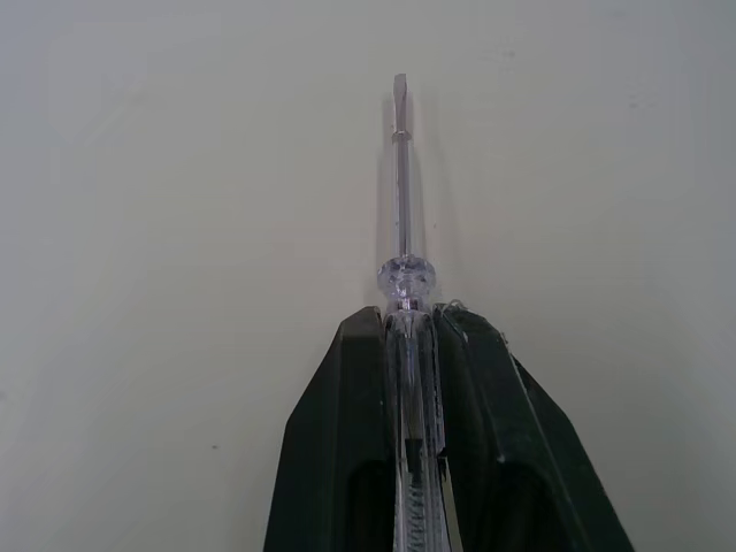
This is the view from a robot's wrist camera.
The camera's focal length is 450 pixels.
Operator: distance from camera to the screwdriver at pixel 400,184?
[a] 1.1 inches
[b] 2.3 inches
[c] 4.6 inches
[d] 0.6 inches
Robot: [c] 4.6 inches
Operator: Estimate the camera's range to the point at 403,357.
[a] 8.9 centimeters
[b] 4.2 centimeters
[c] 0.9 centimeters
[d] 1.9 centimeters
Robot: [a] 8.9 centimeters
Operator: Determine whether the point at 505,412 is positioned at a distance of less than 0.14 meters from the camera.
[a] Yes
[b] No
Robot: [a] Yes
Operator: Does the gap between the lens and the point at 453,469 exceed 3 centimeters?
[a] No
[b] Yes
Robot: [b] Yes
